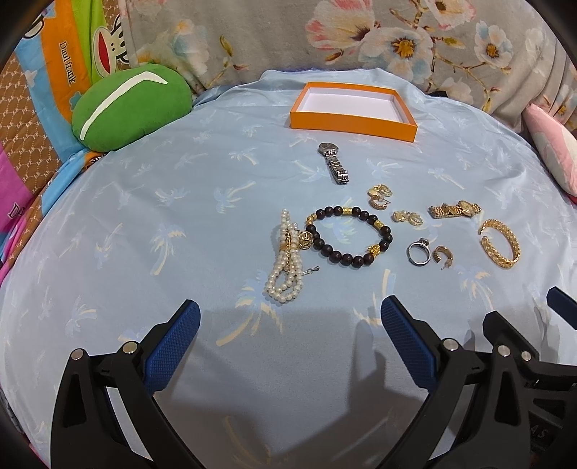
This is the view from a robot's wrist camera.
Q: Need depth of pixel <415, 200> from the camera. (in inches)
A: 7.7 in
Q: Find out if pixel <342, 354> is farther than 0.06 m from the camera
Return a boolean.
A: True
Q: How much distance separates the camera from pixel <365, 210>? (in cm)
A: 19.0 cm
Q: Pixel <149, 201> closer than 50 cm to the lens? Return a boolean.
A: True
